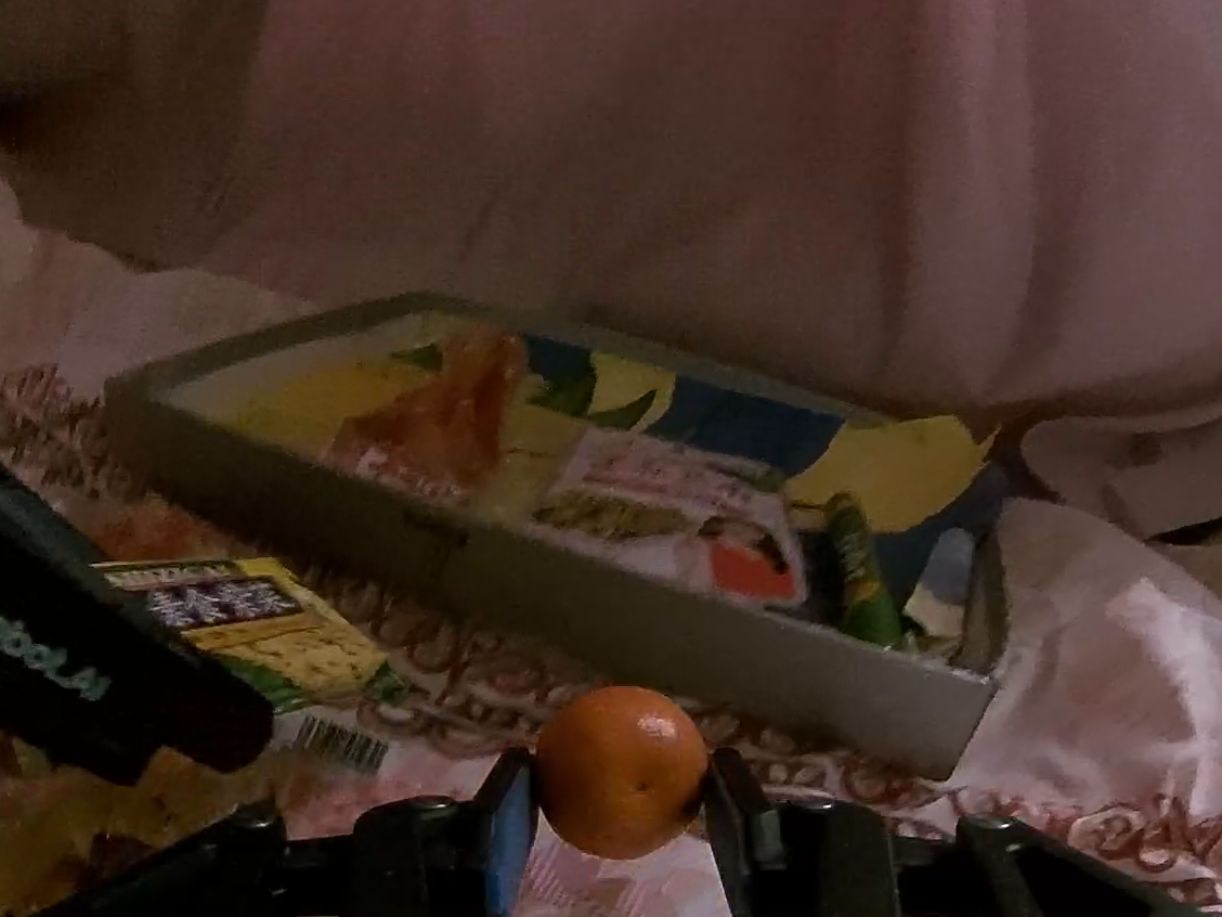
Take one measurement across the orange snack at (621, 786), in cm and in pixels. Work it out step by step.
Physical span ≈ 3.0 cm
Edges: (621, 686), (621, 857)
Apparent span = 857 - 686 = 171 px
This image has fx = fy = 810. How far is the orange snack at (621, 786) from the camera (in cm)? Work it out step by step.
Depth = focal length · physical span / apparent span = 810 · 3.0 / 171 = 14.2 cm
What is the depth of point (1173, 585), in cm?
31.0
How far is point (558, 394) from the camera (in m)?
0.45
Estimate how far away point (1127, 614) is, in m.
0.23
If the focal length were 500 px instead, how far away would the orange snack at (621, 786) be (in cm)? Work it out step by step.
Depth = focal length · physical span / apparent span = 500 · 3.0 / 171 = 8.8 cm
